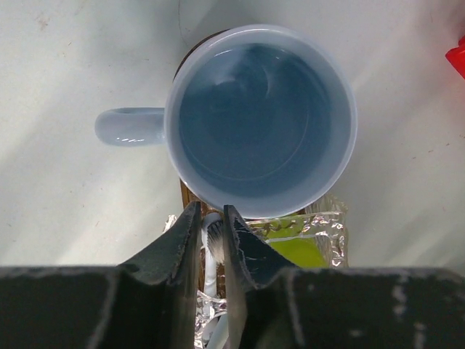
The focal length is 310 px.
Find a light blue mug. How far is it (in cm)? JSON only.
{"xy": [254, 123], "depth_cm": 22.5}
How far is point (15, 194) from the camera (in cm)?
26.8
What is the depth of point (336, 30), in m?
0.24
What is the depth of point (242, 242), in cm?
9.7
